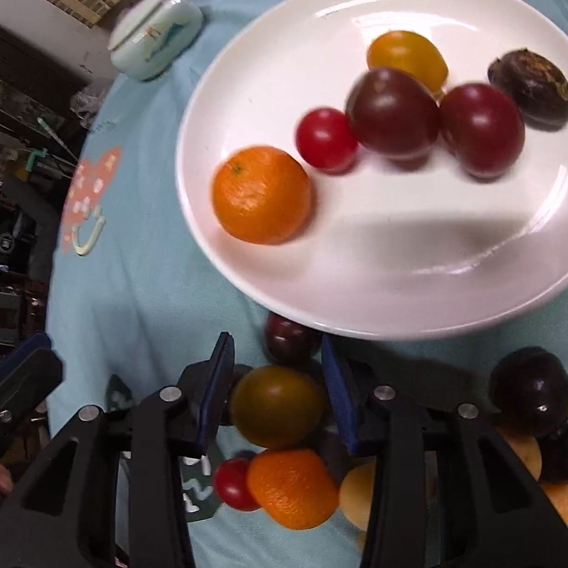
The width of the orange fruit at (262, 193) is 4.5 centimeters.
The dark maroon plum-like fruit at (392, 111) is at a depth of 8.7 centimeters.
From the lens, the orange fruit at (262, 193) is about 11.4 centimeters away.
